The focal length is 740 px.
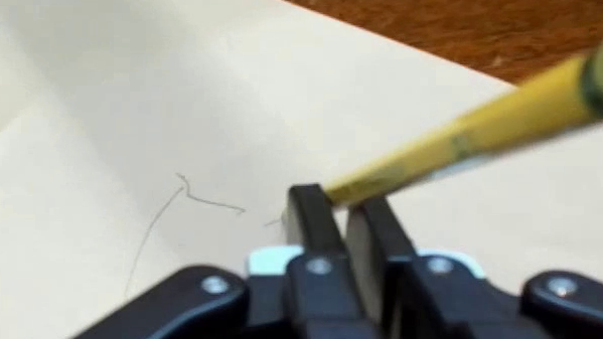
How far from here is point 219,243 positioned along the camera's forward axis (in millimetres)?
227

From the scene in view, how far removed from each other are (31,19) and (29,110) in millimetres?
38

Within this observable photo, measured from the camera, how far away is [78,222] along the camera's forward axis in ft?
0.76

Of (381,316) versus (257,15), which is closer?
(381,316)

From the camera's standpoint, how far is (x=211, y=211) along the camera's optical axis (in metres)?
0.23

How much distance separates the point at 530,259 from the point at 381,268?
0.09m

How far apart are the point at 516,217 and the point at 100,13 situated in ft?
0.51

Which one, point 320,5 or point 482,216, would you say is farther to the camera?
point 320,5

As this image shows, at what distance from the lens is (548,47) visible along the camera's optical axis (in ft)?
0.80

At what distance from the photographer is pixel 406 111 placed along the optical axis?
23.8 centimetres

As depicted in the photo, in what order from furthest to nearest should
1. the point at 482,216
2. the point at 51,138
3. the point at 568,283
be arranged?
the point at 51,138, the point at 482,216, the point at 568,283

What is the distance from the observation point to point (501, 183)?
0.746 ft

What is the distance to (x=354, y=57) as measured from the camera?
246 mm

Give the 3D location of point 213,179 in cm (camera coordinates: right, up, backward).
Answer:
(-2.8, -0.3, -23.4)

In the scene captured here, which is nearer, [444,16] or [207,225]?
[207,225]

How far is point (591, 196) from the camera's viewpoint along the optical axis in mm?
224

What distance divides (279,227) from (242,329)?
10.8 centimetres

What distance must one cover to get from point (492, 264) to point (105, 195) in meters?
0.12

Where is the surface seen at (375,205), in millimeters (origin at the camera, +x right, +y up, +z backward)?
(15, -8, -158)

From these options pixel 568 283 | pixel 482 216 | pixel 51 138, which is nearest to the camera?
pixel 568 283

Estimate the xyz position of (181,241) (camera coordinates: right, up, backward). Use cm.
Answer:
(-3.8, -2.3, -22.8)

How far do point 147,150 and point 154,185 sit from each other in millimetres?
13

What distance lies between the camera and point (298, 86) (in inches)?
9.61
